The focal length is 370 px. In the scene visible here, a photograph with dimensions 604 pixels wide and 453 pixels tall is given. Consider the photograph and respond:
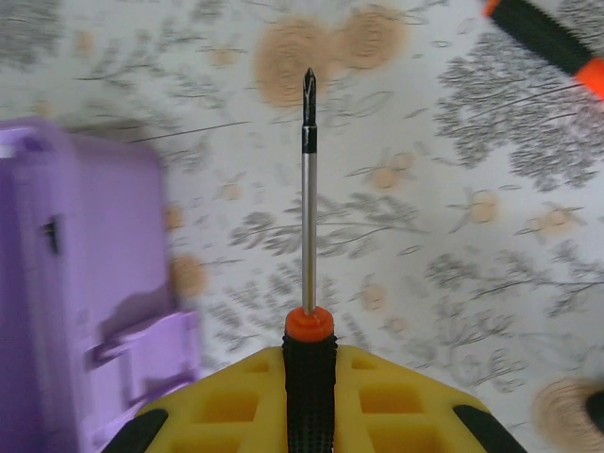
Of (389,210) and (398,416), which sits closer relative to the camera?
(398,416)

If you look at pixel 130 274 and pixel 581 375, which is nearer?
pixel 581 375

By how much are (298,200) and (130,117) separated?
0.420 feet

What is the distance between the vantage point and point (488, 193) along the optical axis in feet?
0.551

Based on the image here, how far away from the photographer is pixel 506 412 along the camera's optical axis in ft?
0.578

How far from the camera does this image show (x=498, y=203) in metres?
0.167

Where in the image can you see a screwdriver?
[310, 237]

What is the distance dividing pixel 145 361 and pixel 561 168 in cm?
22.9

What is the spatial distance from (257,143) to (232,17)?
0.071 meters

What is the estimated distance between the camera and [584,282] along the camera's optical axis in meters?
0.158

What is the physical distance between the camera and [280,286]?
0.212 metres

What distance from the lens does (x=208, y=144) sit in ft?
0.717

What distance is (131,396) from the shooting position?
0.195 meters

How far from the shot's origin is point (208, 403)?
69 mm

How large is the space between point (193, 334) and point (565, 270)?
202 millimetres

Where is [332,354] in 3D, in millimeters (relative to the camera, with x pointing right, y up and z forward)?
(6, -29, 85)

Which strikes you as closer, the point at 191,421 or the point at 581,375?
the point at 191,421

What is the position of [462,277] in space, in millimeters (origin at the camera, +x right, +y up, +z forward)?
(76, -25, 176)
